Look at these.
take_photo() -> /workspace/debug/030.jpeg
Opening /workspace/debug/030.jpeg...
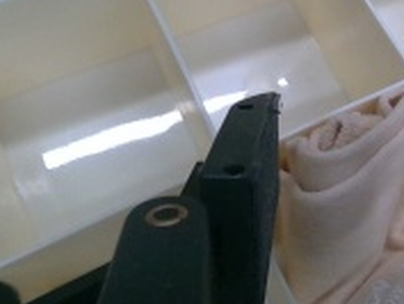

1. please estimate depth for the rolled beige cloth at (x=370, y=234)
About 0.118 metres.
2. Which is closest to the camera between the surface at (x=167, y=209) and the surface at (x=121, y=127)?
The surface at (x=167, y=209).
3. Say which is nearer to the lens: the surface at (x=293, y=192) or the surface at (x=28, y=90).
The surface at (x=293, y=192).
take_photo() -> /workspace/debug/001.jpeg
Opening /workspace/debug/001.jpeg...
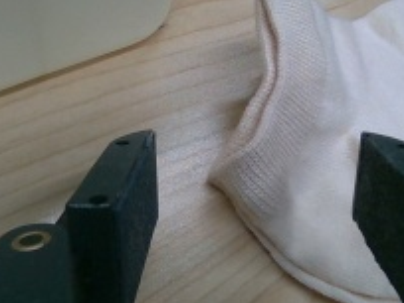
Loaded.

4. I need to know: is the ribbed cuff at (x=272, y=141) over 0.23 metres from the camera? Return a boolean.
False
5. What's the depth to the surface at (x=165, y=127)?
About 0.134 metres.
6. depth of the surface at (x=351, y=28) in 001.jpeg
About 0.165 metres.
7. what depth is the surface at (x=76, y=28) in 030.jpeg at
About 0.156 metres.
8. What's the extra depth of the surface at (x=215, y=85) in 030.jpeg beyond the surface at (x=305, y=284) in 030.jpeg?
About 0.057 metres.
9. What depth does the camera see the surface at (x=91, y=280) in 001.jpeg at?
About 0.071 metres.
